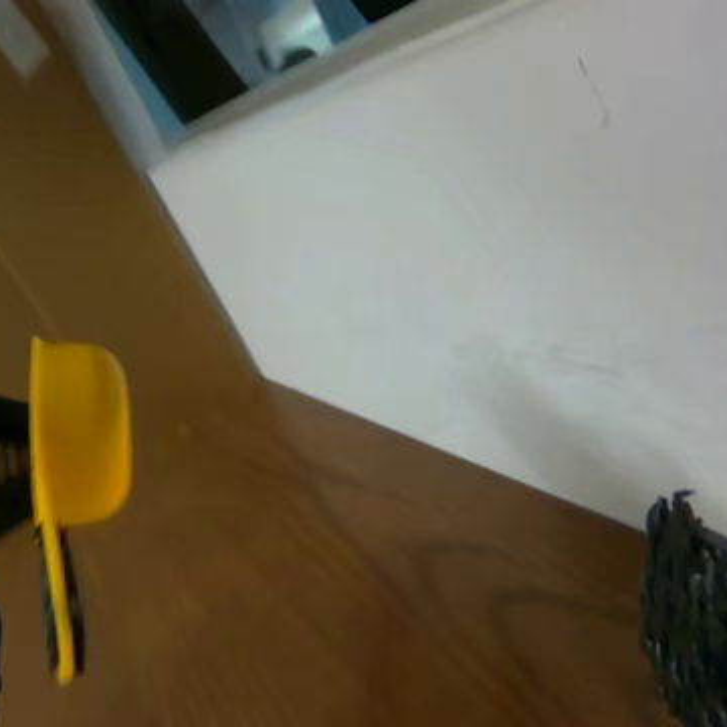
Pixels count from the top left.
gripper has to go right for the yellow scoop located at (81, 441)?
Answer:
no
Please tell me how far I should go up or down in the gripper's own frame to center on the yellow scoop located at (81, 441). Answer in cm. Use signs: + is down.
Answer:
3.2
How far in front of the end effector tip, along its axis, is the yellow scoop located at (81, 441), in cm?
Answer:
9.6
